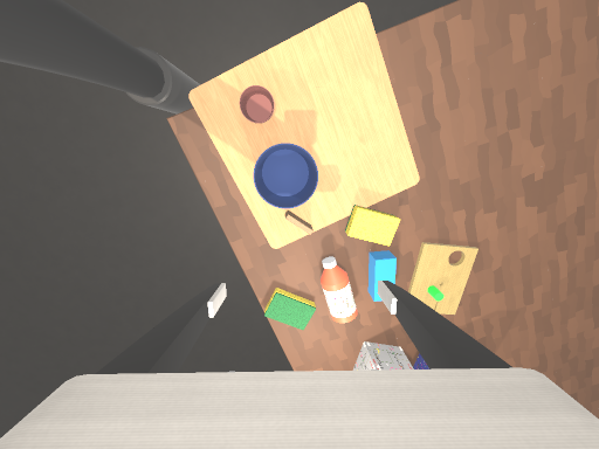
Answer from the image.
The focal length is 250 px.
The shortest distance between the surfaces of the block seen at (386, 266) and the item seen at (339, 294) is 4.1 centimetres.
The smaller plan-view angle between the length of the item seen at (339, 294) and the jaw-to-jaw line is 74°.
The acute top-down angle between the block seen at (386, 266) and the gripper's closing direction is 87°.
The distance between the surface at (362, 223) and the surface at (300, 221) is 13.3 centimetres.
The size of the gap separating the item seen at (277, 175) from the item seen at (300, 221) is 2.0 centimetres.
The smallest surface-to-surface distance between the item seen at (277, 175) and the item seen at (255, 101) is 4.3 centimetres.
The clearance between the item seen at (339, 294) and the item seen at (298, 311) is 3.0 centimetres.
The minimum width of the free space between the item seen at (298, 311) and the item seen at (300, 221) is 16.3 centimetres.
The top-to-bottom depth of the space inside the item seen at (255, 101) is 4.6 centimetres.
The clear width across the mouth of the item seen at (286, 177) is 11.4 centimetres.
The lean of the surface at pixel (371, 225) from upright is 90°.
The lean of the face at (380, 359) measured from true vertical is 0°.
